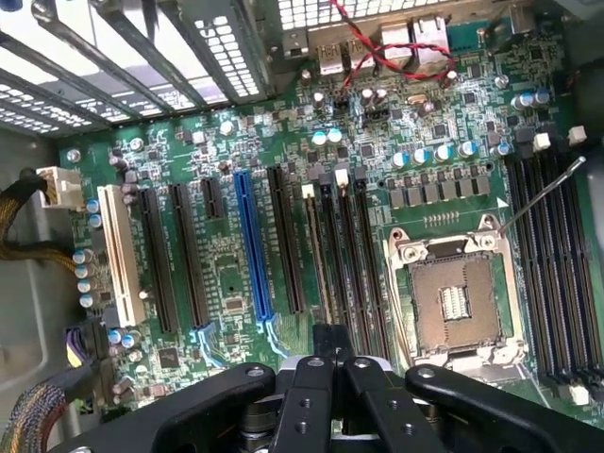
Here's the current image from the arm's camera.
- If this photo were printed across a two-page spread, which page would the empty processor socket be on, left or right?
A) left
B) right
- B
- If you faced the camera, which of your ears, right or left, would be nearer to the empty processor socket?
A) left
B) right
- A
